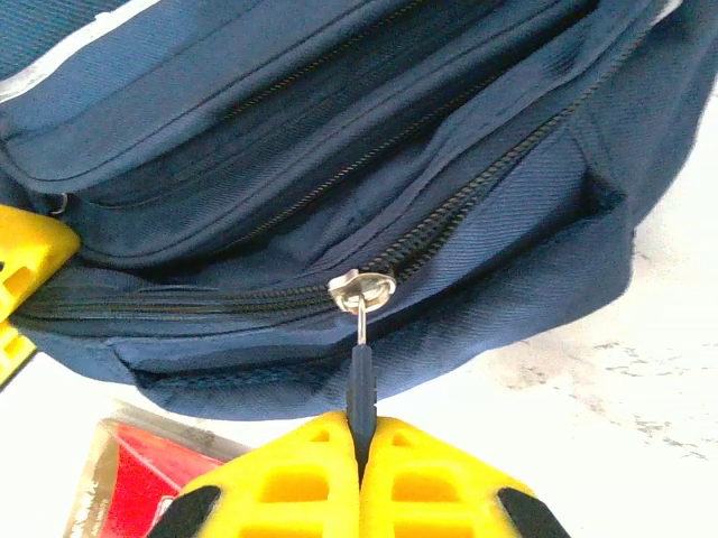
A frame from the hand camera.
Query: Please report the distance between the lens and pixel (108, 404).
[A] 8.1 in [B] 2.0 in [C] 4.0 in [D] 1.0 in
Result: [A]
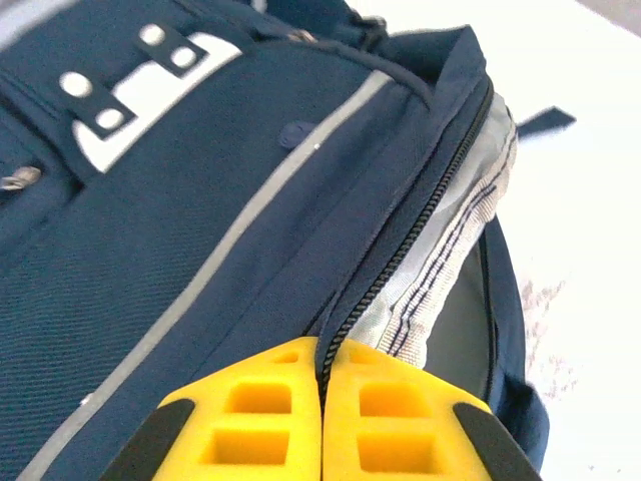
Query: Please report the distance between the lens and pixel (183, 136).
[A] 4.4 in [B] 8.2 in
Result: [B]
